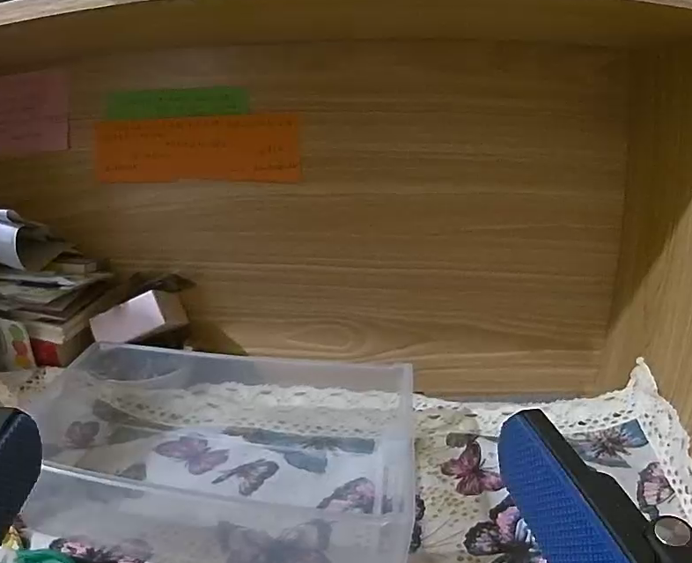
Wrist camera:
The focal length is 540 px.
### Estimate how far from the lens the spot at pixel 419,420 is.
[a] 0.245 meters
[b] 0.847 meters
[c] 0.455 meters
c

### distance from the spot at pixel 371,476 to the spot at pixel 245,214?
[a] 0.389 meters
[b] 0.124 meters
[c] 0.266 meters
[d] 0.182 meters
c

### What depth would a depth sensor at the camera report for the spot at pixel 482,117?
[a] 0.235 meters
[b] 0.058 meters
[c] 0.117 meters
[d] 0.470 meters
d

### Determine whether the spot at pixel 393,539 is located at a distance greater than 0.5 meters from the camera.
[a] No
[b] Yes
a

